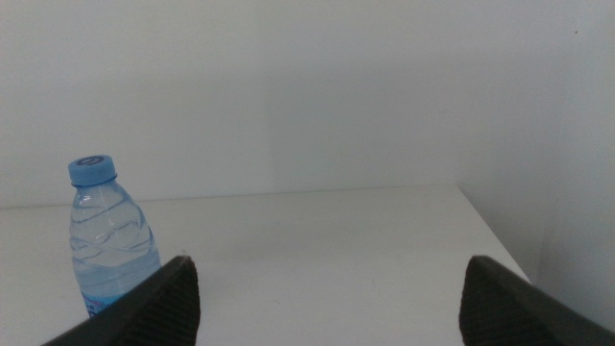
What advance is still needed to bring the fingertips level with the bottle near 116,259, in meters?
0.194
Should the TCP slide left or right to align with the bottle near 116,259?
left
